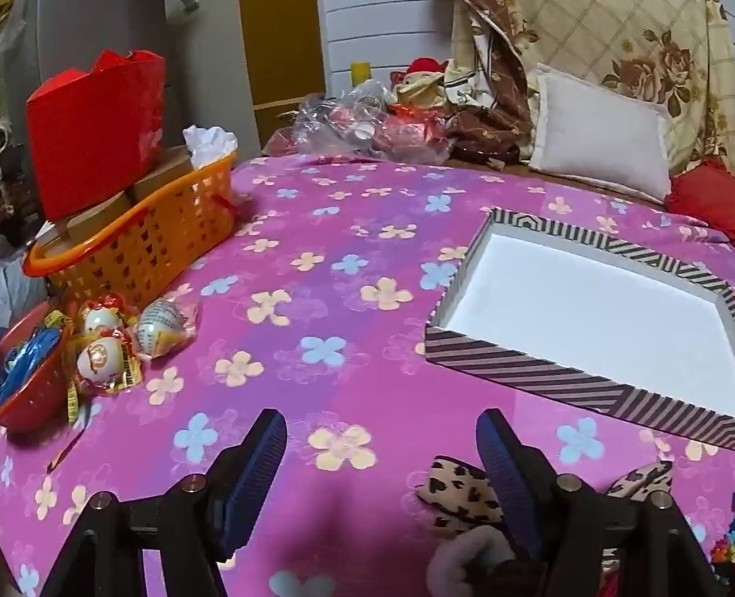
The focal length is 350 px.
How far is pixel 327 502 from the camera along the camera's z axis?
176mm

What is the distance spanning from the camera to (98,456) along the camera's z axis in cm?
19.7

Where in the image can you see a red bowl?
(16,391)

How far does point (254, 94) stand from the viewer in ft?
3.80

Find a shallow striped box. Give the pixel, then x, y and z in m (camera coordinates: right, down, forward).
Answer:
[515,367], at (0.099, 0.045, 0.213)

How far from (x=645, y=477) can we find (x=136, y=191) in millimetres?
527

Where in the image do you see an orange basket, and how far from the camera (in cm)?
(150, 241), 34.5 cm

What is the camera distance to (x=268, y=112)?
3.910 ft

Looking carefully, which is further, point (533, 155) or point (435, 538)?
point (533, 155)

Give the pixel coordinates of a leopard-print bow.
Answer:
(456, 489)

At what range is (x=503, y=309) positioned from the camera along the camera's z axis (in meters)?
0.29

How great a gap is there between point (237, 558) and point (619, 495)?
0.699 feet

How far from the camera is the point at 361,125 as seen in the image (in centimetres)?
83.6

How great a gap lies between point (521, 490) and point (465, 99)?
3.018ft

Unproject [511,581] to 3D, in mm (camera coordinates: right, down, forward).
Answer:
(55, 108, 90)

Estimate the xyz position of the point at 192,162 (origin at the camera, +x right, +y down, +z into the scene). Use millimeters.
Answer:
(-233, -184, 393)

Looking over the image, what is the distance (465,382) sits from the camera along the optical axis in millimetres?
238

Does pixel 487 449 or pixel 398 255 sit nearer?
pixel 487 449

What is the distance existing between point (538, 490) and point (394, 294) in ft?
0.87

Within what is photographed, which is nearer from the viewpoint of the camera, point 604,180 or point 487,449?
point 487,449

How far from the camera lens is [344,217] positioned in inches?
18.93
